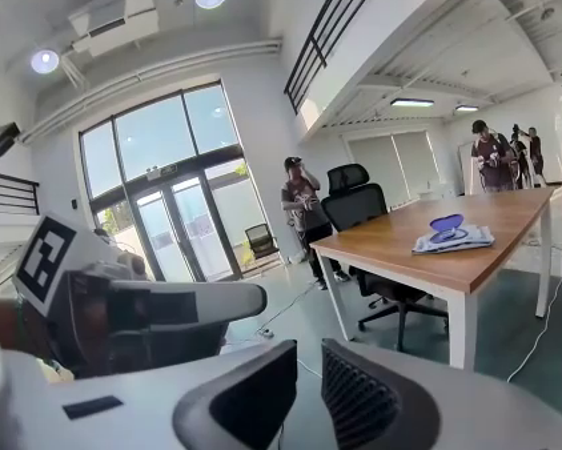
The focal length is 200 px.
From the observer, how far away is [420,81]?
268.5cm

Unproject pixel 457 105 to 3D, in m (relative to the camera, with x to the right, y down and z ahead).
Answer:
(4.133, -3.029, 3.433)

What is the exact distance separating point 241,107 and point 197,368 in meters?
4.781

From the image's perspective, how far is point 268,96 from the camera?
4.116m

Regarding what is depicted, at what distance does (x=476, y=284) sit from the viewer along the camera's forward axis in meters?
0.279

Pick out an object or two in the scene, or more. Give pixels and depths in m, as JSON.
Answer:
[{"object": "pack", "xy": [454, 238], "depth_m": 0.429}]

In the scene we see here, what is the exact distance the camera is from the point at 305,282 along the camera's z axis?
2768 mm

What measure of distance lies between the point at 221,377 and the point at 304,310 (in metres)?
2.109

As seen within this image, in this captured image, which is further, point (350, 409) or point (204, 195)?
point (204, 195)

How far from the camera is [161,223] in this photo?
158.85 inches

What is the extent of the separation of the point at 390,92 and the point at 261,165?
2.846m

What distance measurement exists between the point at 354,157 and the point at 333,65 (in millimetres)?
2464

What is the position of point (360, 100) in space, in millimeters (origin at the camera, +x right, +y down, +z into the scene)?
(1419, -2371, 3300)

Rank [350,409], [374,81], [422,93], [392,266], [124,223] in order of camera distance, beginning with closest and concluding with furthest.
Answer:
[350,409] < [392,266] < [374,81] < [422,93] < [124,223]

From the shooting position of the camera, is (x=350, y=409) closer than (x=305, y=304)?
Yes

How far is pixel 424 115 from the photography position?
4327mm

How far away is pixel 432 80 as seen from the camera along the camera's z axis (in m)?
2.692

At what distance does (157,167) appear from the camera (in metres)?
4.017
